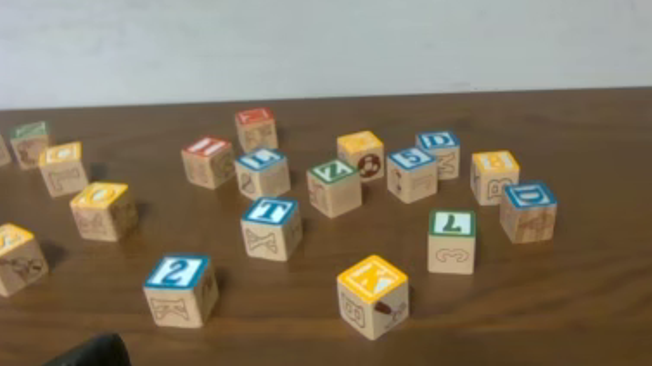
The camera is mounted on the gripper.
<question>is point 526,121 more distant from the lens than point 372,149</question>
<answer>yes</answer>
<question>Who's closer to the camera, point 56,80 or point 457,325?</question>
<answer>point 457,325</answer>
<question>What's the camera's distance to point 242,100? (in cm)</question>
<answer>63.2 cm</answer>
